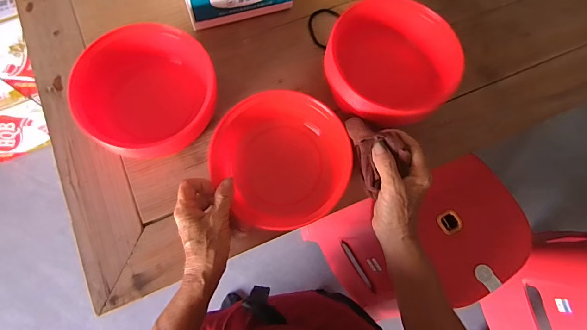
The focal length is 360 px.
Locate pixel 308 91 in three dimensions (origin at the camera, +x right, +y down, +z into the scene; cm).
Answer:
(2.2, -10.9, 53.0)

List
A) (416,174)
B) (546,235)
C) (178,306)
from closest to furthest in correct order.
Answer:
(178,306) → (416,174) → (546,235)

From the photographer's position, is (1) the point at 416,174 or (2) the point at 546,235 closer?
(1) the point at 416,174

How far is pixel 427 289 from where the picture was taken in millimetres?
391

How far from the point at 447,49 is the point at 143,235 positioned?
461 mm

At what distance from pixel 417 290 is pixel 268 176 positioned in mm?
223

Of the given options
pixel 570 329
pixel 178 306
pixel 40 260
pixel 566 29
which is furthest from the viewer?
pixel 40 260

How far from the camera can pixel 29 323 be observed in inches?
45.81

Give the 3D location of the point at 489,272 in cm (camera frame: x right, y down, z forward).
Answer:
(36.4, 20.1, 68.7)

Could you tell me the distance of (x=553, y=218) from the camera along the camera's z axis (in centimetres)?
149.9

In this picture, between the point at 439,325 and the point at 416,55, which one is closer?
the point at 439,325

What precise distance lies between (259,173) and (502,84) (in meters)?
0.399

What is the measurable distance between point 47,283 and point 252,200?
1147mm

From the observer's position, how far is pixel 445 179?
0.737m

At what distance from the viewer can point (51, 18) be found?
532 millimetres

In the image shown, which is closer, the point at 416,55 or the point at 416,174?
the point at 416,174

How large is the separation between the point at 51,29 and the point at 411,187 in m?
0.565

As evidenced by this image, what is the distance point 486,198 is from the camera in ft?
2.351

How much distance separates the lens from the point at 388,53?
1.616ft

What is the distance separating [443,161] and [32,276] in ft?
4.512

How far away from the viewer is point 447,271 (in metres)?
0.700

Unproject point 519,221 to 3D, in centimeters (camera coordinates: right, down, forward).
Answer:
(43.3, 10.7, 70.7)

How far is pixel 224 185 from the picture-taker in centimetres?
41.6
